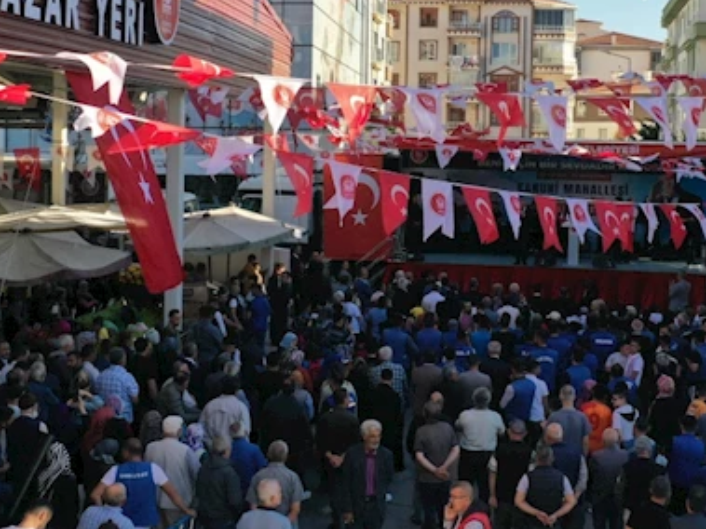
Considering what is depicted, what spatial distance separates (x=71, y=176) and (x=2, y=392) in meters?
21.5

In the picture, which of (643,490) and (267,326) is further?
(267,326)

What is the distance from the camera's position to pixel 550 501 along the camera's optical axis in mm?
9707

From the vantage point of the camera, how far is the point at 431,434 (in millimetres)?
10561

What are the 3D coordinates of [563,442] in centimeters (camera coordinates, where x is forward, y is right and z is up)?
(1053, 199, -167)

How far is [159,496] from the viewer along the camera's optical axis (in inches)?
387

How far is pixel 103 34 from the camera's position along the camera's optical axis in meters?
14.6

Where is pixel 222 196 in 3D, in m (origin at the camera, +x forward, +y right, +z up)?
(35.88, -4.20, 2.21)

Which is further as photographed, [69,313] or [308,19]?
[308,19]

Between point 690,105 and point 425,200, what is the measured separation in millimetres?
5452

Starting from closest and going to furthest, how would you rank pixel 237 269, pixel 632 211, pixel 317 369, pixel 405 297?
1. pixel 317 369
2. pixel 632 211
3. pixel 405 297
4. pixel 237 269

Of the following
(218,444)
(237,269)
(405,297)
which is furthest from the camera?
(237,269)

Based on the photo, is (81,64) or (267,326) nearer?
(81,64)

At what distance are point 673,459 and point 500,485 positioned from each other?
1.69m

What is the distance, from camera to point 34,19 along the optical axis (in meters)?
12.6

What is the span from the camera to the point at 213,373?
40.8 ft

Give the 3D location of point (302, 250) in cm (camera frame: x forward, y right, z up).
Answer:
(2921, -131, 38)

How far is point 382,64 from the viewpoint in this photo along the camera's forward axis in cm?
7790

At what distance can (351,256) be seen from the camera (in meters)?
26.8

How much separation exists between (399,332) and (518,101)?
13.2 feet

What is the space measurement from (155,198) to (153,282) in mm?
877

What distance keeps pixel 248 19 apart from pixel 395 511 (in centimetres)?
1187

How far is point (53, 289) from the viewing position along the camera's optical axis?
2045 centimetres
